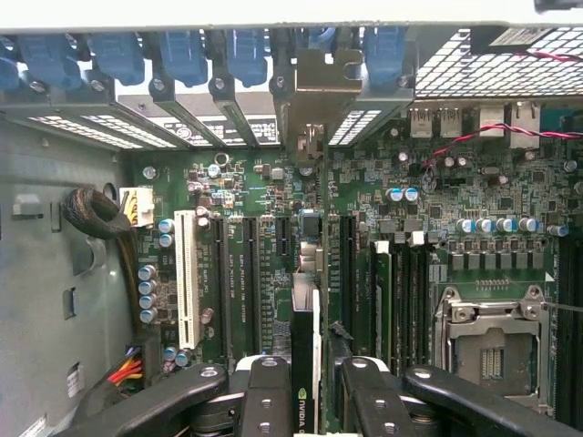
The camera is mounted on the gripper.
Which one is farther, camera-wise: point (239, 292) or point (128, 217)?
point (239, 292)

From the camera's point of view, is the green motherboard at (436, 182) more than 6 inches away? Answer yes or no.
yes

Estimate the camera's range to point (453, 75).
6.2 inches

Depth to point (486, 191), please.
9.1 inches

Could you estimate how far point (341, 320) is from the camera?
9.1 inches

